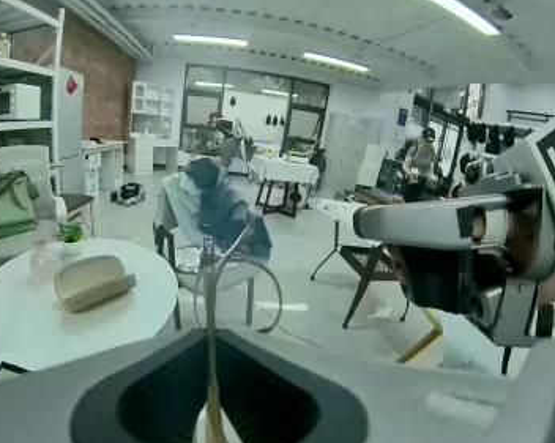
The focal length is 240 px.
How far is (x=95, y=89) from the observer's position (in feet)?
8.581

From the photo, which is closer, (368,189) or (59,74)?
(59,74)

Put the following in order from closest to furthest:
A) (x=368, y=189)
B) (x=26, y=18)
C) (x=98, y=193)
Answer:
(x=26, y=18)
(x=98, y=193)
(x=368, y=189)

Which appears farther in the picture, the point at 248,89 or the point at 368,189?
the point at 368,189

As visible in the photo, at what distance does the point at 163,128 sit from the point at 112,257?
15.706 feet

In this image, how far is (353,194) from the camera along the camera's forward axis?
5261 mm

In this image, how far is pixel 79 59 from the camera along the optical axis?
2.040m

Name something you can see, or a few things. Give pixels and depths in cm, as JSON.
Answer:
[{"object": "round lens", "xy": [240, 297], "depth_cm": 154.1}]

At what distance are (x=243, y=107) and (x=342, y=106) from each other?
2328mm

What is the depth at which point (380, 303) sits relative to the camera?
182.3cm

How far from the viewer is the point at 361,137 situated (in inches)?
213.89

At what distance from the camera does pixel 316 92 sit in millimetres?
5084

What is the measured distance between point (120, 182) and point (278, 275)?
9.329 feet

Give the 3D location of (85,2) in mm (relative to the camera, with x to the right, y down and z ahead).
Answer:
(-1955, -2551, 1493)

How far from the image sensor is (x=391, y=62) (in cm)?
366.7

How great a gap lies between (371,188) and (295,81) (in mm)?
3009

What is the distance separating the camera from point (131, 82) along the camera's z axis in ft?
12.706

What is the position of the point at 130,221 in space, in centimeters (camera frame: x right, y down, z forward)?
(-150.8, 1.0, 214.6)
